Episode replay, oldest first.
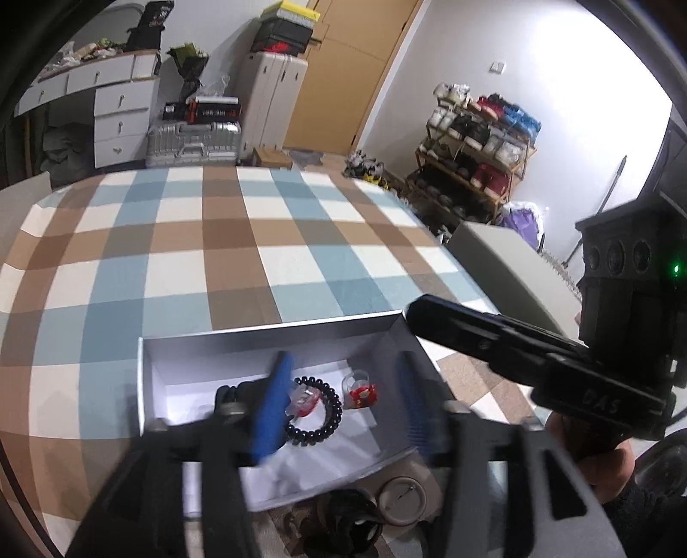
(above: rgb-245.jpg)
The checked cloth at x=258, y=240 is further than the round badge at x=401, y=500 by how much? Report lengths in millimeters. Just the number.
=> 153
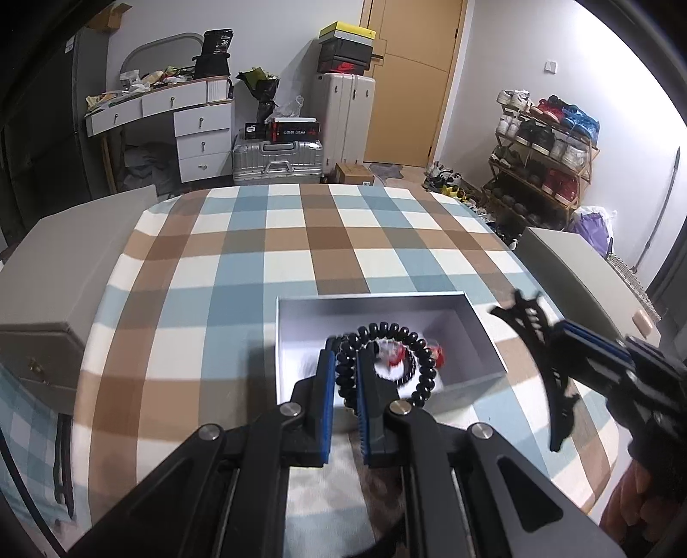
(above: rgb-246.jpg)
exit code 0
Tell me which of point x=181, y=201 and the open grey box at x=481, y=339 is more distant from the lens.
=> point x=181, y=201
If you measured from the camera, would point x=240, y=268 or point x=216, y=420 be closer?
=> point x=216, y=420
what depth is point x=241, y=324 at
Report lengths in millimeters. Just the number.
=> 265
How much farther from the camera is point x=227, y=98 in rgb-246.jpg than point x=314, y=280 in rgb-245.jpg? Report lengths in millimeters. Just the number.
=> 818
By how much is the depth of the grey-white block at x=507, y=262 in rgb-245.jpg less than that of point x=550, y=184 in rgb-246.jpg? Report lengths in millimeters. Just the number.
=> 592
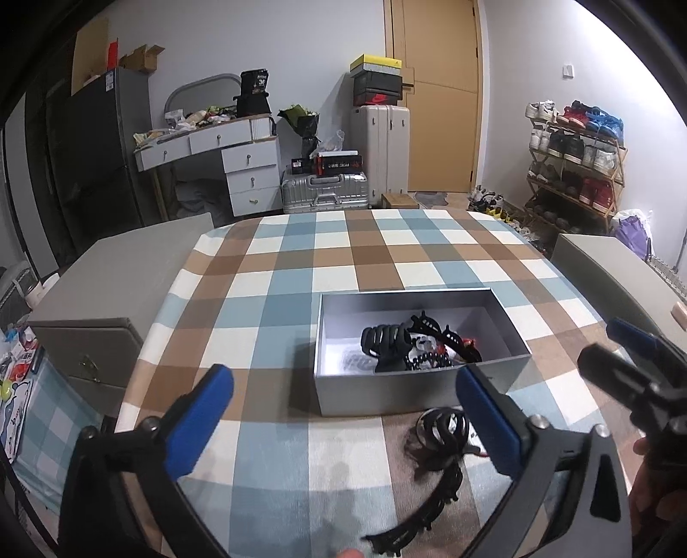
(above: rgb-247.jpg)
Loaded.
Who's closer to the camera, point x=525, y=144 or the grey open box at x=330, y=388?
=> grey open box at x=330, y=388
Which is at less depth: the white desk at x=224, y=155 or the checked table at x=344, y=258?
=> checked table
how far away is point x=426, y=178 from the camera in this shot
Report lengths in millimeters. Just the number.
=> 2121
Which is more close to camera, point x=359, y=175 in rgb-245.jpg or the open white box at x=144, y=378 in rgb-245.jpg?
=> open white box at x=144, y=378 in rgb-245.jpg
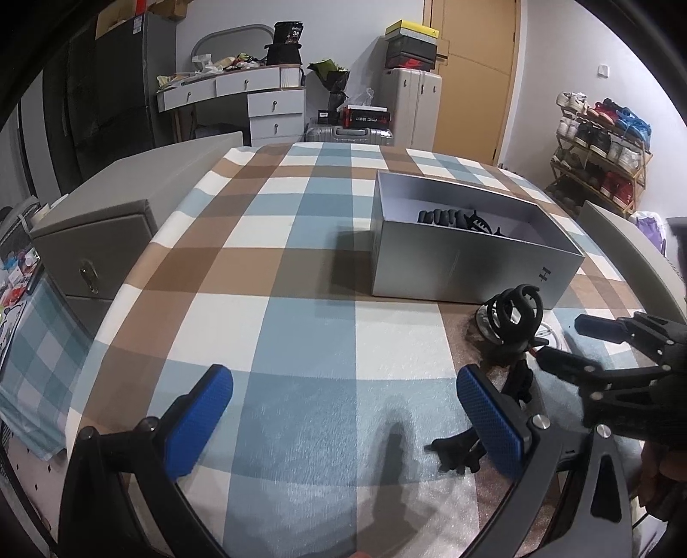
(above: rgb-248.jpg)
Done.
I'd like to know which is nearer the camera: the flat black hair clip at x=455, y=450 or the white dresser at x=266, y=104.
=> flat black hair clip
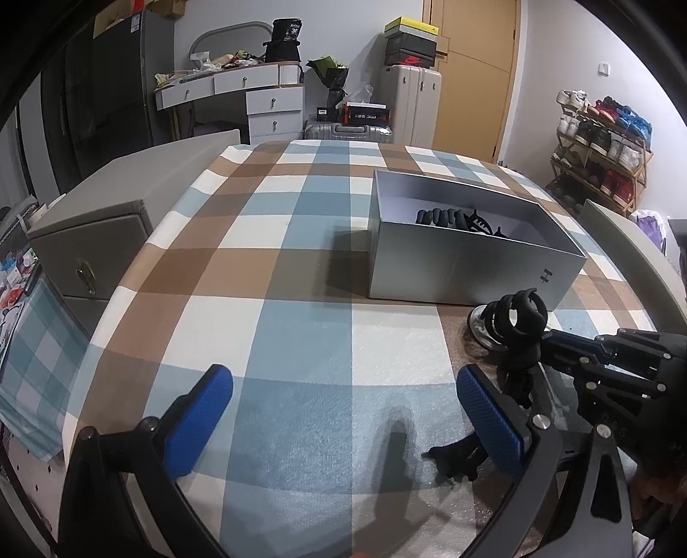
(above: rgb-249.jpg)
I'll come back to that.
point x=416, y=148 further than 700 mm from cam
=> no
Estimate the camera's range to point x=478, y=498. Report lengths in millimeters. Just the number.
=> 94
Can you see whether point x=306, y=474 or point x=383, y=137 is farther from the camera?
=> point x=383, y=137
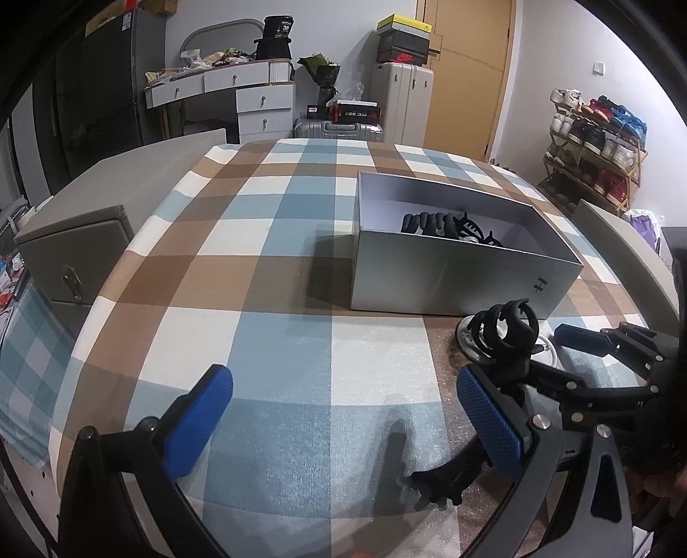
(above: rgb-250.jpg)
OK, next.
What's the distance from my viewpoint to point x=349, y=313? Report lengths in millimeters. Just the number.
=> 181
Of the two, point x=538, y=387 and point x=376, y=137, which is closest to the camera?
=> point x=538, y=387
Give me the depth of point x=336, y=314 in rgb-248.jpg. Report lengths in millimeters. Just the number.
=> 185
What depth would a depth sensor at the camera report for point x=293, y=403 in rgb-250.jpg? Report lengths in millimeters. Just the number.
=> 134
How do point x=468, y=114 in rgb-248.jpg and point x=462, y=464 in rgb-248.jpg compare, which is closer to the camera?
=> point x=462, y=464 in rgb-248.jpg
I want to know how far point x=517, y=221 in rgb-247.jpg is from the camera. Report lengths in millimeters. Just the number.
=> 1540
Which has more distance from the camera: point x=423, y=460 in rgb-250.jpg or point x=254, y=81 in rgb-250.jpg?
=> point x=254, y=81 in rgb-250.jpg
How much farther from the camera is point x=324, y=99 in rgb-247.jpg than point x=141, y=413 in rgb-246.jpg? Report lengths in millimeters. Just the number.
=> 1411
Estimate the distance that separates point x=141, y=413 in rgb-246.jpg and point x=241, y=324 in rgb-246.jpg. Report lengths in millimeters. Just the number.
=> 145
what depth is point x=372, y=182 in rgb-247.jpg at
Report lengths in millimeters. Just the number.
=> 1559
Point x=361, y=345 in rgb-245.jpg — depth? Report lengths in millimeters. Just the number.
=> 214
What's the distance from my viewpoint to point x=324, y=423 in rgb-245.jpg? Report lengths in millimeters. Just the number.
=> 178
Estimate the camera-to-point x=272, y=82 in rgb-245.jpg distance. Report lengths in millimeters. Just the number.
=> 1042
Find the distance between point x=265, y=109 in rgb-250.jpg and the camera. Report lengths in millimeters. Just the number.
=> 1227
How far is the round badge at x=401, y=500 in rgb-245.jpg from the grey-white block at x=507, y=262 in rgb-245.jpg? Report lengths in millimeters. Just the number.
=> 438
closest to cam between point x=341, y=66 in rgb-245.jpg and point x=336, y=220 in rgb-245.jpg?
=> point x=336, y=220 in rgb-245.jpg
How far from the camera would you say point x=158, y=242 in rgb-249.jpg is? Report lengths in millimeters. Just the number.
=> 228
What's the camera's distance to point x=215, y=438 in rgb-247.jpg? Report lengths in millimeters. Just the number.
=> 192
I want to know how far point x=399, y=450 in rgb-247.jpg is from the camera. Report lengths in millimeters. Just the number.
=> 187
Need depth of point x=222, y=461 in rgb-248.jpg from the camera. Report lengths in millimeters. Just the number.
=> 107
